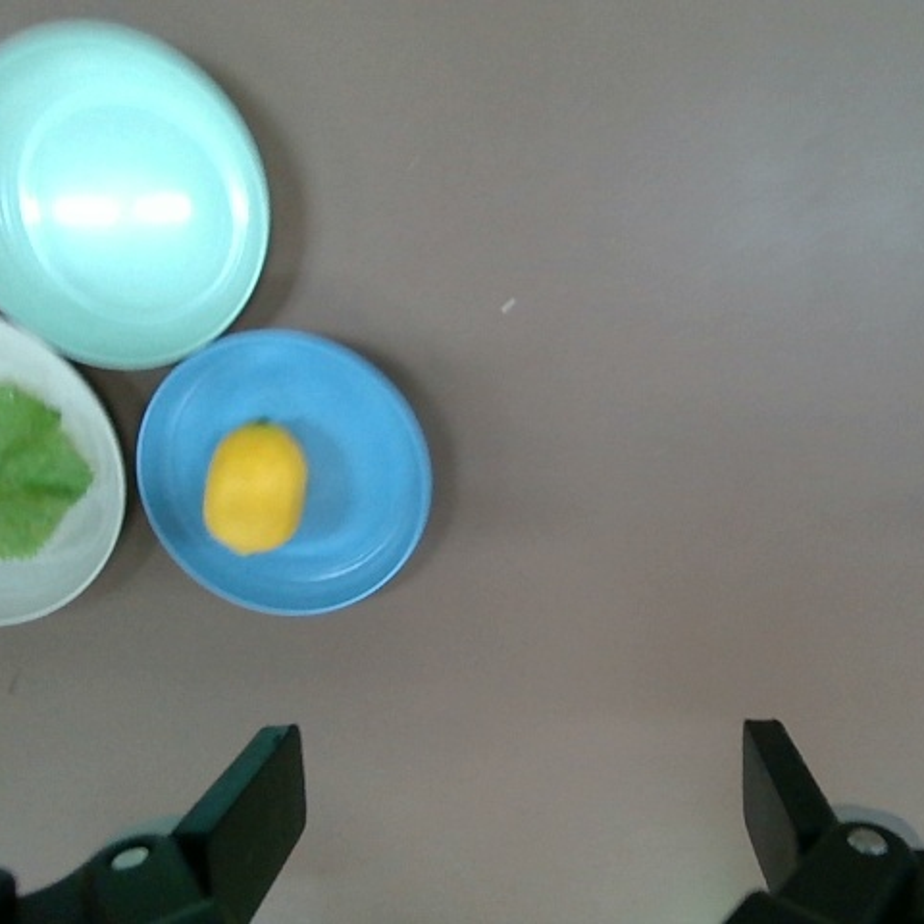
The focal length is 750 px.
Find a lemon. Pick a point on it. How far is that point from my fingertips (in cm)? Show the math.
Where the fingertips would meet: pixel (523, 736), depth: about 16.4 cm
Lemon: pixel (256, 487), depth: about 46.6 cm
Ahead = object depth - fingertip depth = 46.6 - 16.4 = 30.2 cm
Right of the fingertips: about -18.7 cm
Down from the fingertips: about -4.5 cm
Straight-line distance = sqrt(ahead^2 + right^2 + down^2) = sqrt(30.2^2 + (-18.7)^2 + (-4.5)^2) = 35.8 cm
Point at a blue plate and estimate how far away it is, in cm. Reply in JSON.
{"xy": [366, 412], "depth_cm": 50.3}
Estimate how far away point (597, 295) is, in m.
0.495
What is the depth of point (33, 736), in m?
0.584
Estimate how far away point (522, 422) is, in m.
0.518
